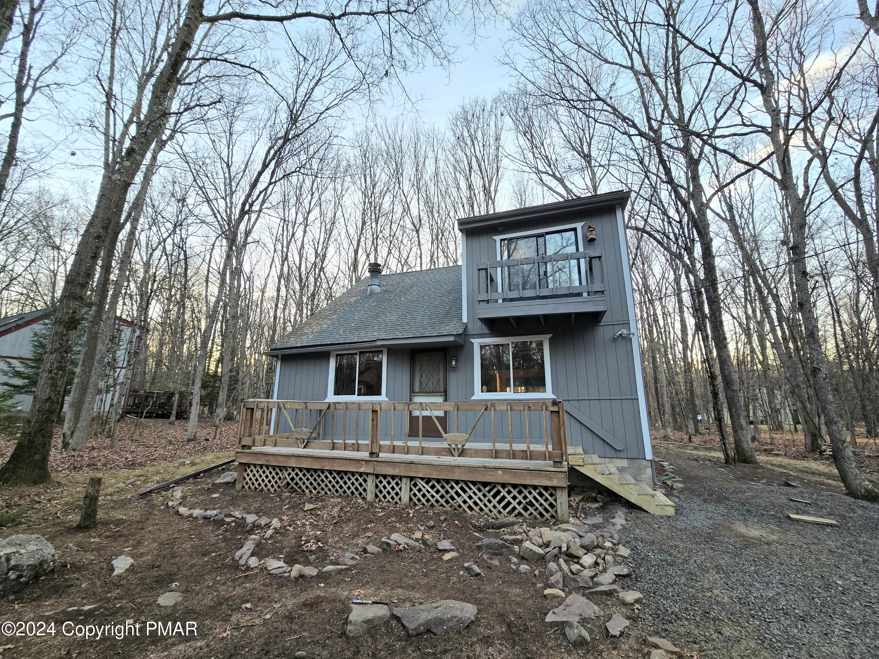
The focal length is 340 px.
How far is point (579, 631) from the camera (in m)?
2.467
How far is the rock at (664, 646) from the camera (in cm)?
237.7
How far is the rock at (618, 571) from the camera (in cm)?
344.9
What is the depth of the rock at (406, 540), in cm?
419.1
